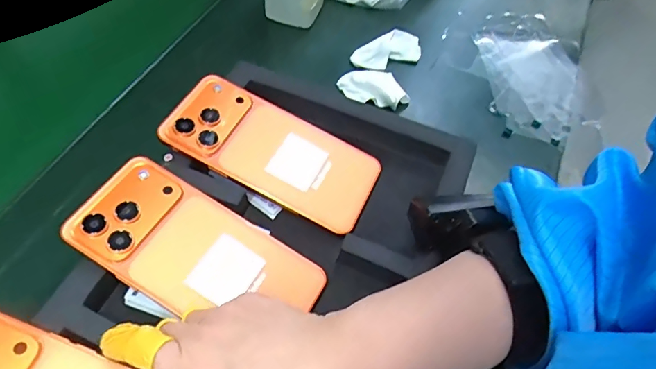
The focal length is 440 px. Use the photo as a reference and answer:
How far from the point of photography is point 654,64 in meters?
0.570

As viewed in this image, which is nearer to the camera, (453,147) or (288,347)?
(288,347)

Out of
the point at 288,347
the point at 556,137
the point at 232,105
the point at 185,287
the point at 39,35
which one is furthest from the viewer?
the point at 39,35

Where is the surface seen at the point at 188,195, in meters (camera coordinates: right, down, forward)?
(-0.098, 0.008, 0.311)

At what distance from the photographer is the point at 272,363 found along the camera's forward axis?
0.697 feet

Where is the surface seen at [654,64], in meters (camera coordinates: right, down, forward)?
(0.419, -0.154, 0.569)

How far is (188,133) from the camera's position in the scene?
334 mm

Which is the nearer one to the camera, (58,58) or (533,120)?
(533,120)

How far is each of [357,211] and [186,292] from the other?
0.132 m

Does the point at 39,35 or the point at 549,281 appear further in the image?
the point at 39,35

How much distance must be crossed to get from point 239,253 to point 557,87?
1.141 ft

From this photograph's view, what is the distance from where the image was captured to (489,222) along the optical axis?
277 mm

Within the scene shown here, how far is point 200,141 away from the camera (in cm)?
33.3

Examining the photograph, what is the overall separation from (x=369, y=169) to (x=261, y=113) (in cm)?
9.8

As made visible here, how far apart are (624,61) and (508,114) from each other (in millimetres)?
377

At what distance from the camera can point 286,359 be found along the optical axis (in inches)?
8.40

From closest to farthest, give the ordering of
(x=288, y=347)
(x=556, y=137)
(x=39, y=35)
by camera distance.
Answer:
1. (x=288, y=347)
2. (x=556, y=137)
3. (x=39, y=35)

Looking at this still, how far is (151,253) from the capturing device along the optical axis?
0.949 feet

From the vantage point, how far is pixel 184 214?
30.5 cm

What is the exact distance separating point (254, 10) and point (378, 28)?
13.5cm

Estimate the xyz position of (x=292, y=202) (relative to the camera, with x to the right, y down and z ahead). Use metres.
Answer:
(-0.026, 0.013, 0.329)

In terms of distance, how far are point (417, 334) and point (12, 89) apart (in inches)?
56.10

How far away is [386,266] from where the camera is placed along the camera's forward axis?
0.301m
